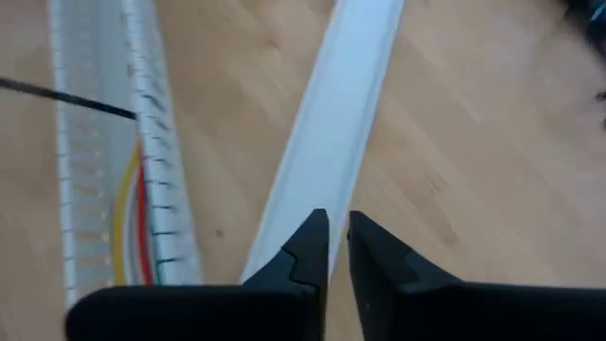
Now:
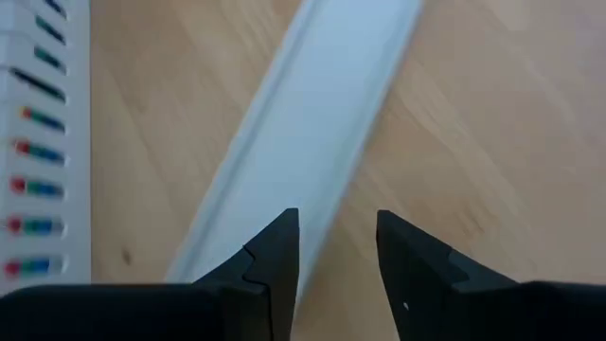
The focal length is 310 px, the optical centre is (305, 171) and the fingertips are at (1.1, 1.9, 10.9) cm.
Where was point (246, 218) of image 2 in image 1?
[296, 205]
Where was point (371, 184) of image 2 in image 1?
[373, 170]
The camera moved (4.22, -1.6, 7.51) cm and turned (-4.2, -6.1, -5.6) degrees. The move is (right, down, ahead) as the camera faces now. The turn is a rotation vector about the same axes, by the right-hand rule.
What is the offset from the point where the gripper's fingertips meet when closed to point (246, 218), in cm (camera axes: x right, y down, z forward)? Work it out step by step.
Same point in image 1: (296, 205)
Lens distortion: small
Without the rotation = (296, 205) rotated by (4.2, 6.1, 5.6) degrees = (327, 183)
Shift in x = 327 - 246 = 81 px
Pixels from centre = 327 - 305 = 22 px
Depth = (focal length * move right - pixels from centre * move ahead) / shift = (310 * 4.22 - 22 * 7.51) / 81 = (1308.2 - 165.22) / 81 = 1142.98 / 81 = 14.1 cm
Right of the camera = (x - centre x) * depth / focal length = (246 - 305) * 14.1 / 310 = -2.7 cm
Down from the camera = (y - centre y) * depth / focal length = (218 - 171) * 14.1 / 310 = 2.1 cm
Offset = (right, down, depth) - fingertips = (-2.7, 2.1, 14.1) - (1.1, 1.9, 10.9) = (-3.8, 0.2, 3.2) cm
Would closing now pinch that exact spot? no
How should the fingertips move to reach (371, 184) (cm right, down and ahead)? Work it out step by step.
Same point in image 1: (373, 170)
Lens distortion: small
Without the rotation = (373, 170) rotated by (4.2, 6.1, 5.6) degrees = (410, 155)
Shift in x = 410 - 371 = 39 px
Pixels from centre = 410 - 305 = 105 px
Depth = (focal length * move right - pixels from centre * move ahead) / shift = (310 * 4.22 - 105 * 7.51) / 39 = (1308.2 - 788.55) / 39 = 519.65 / 39 = 13.3 cm
Right of the camera = (x - centre x) * depth / focal length = (371 - 305) * 13.3 / 310 = 2.8 cm
Down from the camera = (y - centre y) * depth / focal length = (184 - 171) * 13.3 / 310 = 0.6 cm
Offset = (right, down, depth) - fingertips = (2.8, 0.6, 13.3) - (1.1, 1.9, 10.9) = (1.7, -1.3, 2.4) cm
Would closing now pinch that exact spot? no
